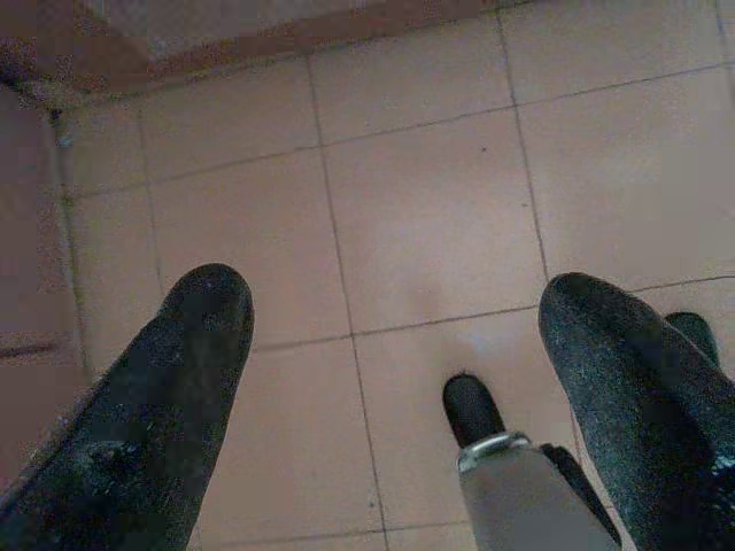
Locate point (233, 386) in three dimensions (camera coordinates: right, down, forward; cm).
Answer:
(-2.7, 2.2, 9.2)

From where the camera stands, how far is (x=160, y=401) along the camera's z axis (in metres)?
0.06

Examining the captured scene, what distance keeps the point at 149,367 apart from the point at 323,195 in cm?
64.2

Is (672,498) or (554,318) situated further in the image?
(554,318)

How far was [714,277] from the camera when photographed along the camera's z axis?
0.61 m

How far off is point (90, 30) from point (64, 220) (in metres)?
0.32

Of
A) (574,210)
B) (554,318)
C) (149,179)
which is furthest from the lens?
(149,179)

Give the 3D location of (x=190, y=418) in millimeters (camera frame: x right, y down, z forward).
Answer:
(-27, 21, 69)

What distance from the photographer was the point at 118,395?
62 millimetres

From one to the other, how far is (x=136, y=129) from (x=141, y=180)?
0.09 m

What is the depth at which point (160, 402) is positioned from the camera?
62mm

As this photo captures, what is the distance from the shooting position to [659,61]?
2.046 feet

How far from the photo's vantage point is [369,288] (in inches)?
26.49

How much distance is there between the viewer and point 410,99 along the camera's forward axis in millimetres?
667

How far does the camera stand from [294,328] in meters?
0.69

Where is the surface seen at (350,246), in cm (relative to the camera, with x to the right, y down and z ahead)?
(-3.0, -4.3, 68.0)

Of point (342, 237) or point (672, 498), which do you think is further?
point (342, 237)

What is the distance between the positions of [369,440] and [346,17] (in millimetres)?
590

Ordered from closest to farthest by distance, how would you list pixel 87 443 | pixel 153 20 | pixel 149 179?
pixel 87 443 < pixel 153 20 < pixel 149 179

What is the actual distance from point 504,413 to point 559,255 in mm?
235

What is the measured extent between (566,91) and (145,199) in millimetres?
657

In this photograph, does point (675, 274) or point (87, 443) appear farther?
point (675, 274)

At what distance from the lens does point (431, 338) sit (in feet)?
2.16
